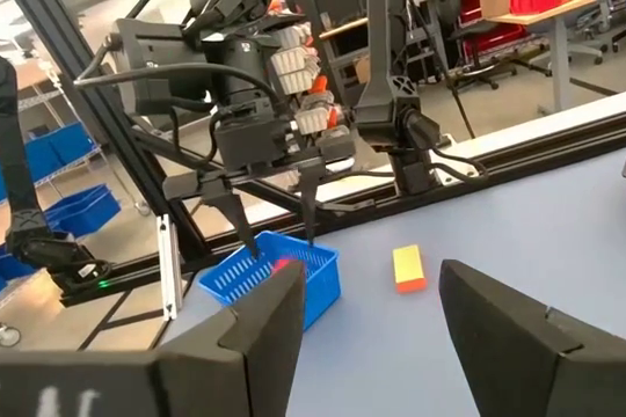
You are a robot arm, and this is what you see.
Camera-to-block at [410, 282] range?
~387mm
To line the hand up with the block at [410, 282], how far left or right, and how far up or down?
66mm right, then 149mm down
